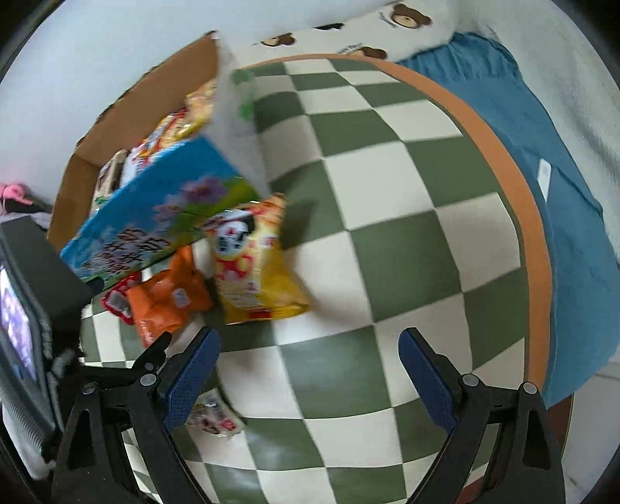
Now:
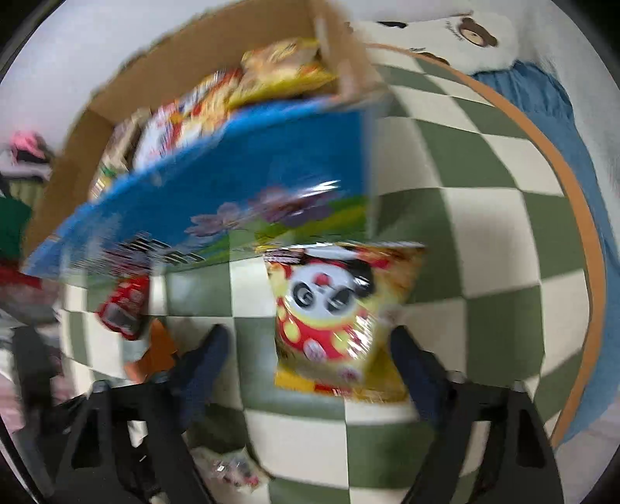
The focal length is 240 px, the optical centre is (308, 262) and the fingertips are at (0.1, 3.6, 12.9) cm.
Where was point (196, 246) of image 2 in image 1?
[162, 230]
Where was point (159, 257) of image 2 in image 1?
[142, 244]
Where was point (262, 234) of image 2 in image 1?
[200, 214]
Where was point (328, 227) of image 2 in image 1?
[235, 200]
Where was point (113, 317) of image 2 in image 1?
[114, 301]
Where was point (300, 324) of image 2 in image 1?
[222, 262]
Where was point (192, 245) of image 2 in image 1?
[159, 230]
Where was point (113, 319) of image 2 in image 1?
[114, 302]
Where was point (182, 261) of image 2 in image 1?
[158, 247]
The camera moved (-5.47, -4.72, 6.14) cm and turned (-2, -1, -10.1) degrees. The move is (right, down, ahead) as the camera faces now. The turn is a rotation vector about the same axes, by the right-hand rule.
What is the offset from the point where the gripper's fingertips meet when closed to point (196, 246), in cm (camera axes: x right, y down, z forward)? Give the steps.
Match in image 1: (162, 230)
Lens distortion: too large to triangulate
Depth by eye ≈ 11.8 cm
Right of the camera ≈ -6.0 cm
Down from the camera ≈ -0.9 cm
Offset = (right, down, depth) - fingertips = (-6.0, -0.9, 11.8) - (0.1, 3.6, 12.9) = (-6.1, -4.5, -1.1) cm
Between the fingers? no
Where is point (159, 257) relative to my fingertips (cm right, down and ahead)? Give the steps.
Match in image 1: (142, 244)
Lens distortion: too large to triangulate
Depth by eye ≈ 12.7 cm
Right of the camera ≈ -9.2 cm
Down from the camera ≈ -0.4 cm
Offset = (right, down, depth) - fingertips = (-9.2, -0.4, 12.7) - (0.1, 3.6, 12.9) = (-9.3, -4.0, -0.2) cm
Between the fingers? no
